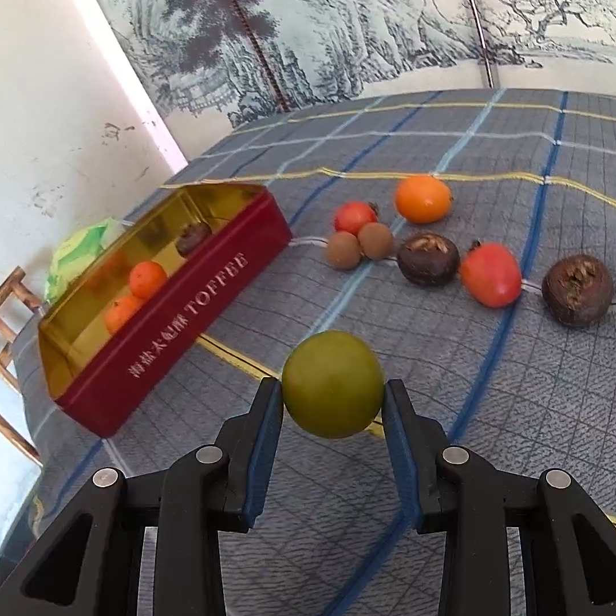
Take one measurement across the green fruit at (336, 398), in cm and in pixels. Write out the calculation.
Physical size ≈ 3.7 cm
Opposite edges: (319, 332), (346, 436)
Size in pixels = √((346 − 319)² + (436 − 332)²) = 107 px
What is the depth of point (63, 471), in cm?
19.3
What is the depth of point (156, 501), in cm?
6.5
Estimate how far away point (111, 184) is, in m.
0.975
